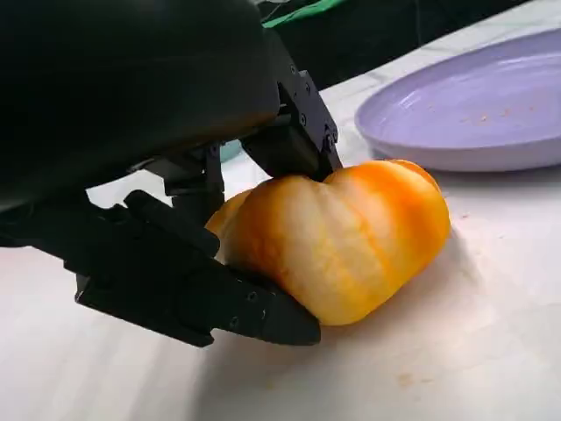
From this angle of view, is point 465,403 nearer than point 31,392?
Yes

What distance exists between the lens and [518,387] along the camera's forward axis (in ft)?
0.326

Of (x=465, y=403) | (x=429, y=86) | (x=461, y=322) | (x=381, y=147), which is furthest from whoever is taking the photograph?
(x=429, y=86)

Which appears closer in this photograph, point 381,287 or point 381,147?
point 381,287

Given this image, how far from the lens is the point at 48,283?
0.265 m

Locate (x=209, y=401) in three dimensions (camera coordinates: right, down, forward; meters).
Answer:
(-0.029, 0.072, 0.130)

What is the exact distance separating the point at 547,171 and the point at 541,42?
0.512 ft

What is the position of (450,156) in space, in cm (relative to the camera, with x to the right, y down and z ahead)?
(8.1, -2.7, 16.8)

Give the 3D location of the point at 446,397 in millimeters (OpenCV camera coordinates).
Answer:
(49, 57, 104)

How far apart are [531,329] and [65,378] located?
0.662ft

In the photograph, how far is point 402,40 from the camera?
0.763 metres

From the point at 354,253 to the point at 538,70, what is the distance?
254 mm

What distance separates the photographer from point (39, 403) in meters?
0.159

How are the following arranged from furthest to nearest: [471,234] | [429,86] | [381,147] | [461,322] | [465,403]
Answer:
[429,86] > [381,147] > [471,234] > [461,322] > [465,403]

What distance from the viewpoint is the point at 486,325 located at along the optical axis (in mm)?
118

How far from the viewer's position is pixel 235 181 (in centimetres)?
31.8

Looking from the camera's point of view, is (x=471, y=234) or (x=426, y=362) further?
(x=471, y=234)

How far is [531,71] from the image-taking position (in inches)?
10.21

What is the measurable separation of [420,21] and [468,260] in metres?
0.784

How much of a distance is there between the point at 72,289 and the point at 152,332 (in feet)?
0.356

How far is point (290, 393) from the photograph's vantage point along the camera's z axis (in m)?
0.122

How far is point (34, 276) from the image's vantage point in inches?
11.19

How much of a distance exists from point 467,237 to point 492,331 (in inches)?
2.06
